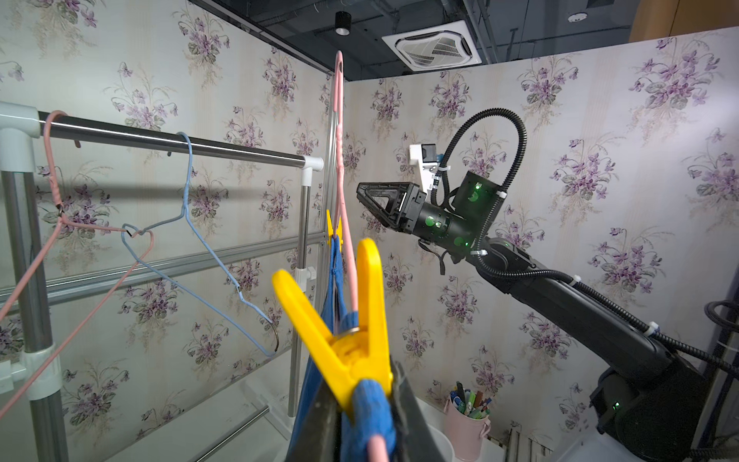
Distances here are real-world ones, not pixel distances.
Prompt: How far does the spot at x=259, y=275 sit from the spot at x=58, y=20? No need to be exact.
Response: About 66 centimetres

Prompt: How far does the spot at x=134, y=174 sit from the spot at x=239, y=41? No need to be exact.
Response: About 41 centimetres

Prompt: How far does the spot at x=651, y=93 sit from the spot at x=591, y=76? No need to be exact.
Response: About 11 centimetres

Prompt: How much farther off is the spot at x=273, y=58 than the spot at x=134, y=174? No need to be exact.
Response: About 21 centimetres

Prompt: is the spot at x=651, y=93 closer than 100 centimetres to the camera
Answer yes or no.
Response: Yes

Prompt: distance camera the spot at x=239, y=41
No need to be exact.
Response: About 68 centimetres

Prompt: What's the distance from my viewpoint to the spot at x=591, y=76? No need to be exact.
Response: About 58 centimetres

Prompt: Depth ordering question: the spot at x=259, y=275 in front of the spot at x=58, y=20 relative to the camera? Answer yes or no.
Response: No

